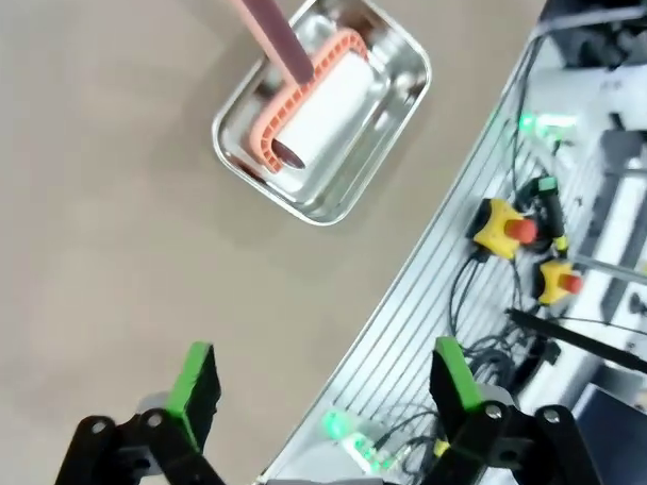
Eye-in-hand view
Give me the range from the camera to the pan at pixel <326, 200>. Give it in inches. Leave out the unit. 13.2
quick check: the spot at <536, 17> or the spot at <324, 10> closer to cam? spot at <324, 10>
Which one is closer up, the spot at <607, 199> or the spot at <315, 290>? spot at <315, 290>
